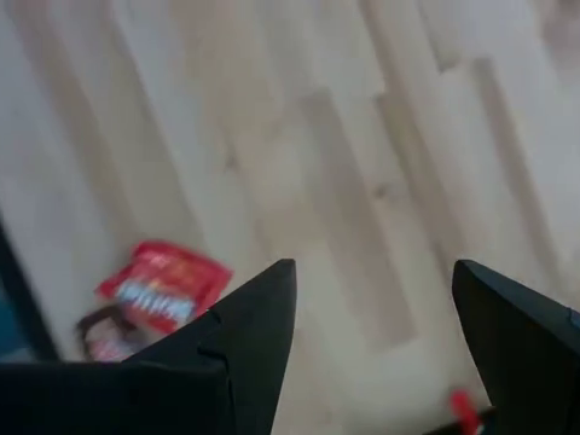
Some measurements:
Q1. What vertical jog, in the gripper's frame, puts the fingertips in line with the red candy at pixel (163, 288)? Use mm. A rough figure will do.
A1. 100 mm down

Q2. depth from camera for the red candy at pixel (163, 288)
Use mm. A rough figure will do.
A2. 297 mm

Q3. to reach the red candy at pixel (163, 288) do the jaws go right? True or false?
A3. false

